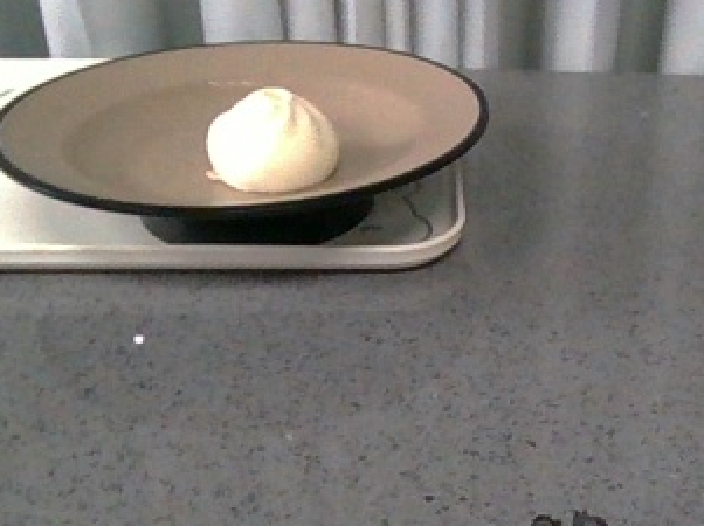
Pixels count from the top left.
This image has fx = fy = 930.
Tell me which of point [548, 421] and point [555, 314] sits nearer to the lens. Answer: point [548, 421]
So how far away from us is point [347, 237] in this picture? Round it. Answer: about 44 centimeters
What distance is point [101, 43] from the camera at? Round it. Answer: about 70 centimeters
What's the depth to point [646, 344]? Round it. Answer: about 35 centimeters
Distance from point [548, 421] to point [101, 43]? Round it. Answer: about 50 centimeters
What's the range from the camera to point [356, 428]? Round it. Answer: about 32 centimeters
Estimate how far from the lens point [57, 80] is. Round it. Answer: about 50 centimeters
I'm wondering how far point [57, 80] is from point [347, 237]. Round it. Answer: about 17 centimeters
